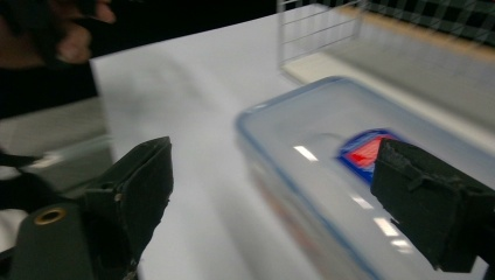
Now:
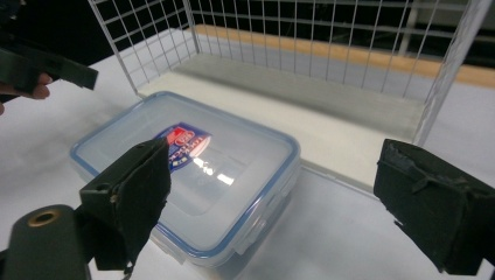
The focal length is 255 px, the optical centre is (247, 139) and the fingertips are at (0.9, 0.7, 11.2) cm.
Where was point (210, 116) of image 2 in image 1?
[421, 128]
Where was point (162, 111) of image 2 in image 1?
[352, 103]
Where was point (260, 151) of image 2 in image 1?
out of view
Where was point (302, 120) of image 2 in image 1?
out of view
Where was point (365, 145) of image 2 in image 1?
out of view
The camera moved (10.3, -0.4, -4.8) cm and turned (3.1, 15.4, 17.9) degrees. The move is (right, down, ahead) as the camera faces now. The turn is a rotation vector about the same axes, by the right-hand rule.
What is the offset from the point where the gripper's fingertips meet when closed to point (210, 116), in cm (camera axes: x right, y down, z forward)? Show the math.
In image 1: (421, 128)
Lens distortion: small
Corrected for the turn = (421, 128) rotated by (-3.1, -15.4, -17.9) degrees = (327, 106)
Parallax in x = 327 - 210 = 117 px
Pixels from centre = 327 - 247 = 80 px
Depth = (focal length × move right - pixels from centre × move ahead) / parallax = (255 × 10.3 - 80 × (-4.8)) / 117 = (2626.5 - (-384)) / 117 = 3010.5 / 117 = 25.7 cm
Right of the camera = (x - centre x) × depth / focal length = (210 - 247) × 25.7 / 255 = -3.7 cm
Down from the camera = (y - centre y) × depth / focal length = (116 - 139) × 25.7 / 255 = -2.3 cm
Offset = (right, down, depth) - fingertips = (-3.7, -2.3, 25.7) - (0.9, 0.7, 11.2) = (-4.6, -3.0, 14.5) cm
Between the fingers? no
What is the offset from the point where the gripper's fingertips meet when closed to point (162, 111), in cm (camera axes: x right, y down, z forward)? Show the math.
In image 1: (352, 103)
Lens distortion: small
Corrected for the turn = (352, 103) rotated by (-3.1, -15.4, -17.9) degrees = (266, 101)
Parallax in x = 266 - 162 = 104 px
Pixels from centre = 266 - 247 = 19 px
Depth = (focal length × move right - pixels from centre × move ahead) / parallax = (255 × 10.3 - 19 × (-4.8)) / 104 = (2626.5 - (-91.2)) / 104 = 2717.7 / 104 = 26.1 cm
Right of the camera = (x - centre x) × depth / focal length = (162 - 247) × 26.1 / 255 = -8.7 cm
Down from the camera = (y - centre y) × depth / focal length = (111 - 139) × 26.1 / 255 = -2.9 cm
Offset = (right, down, depth) - fingertips = (-8.7, -2.9, 26.1) - (0.9, 0.7, 11.2) = (-9.6, -3.6, 14.9) cm
Between the fingers? no
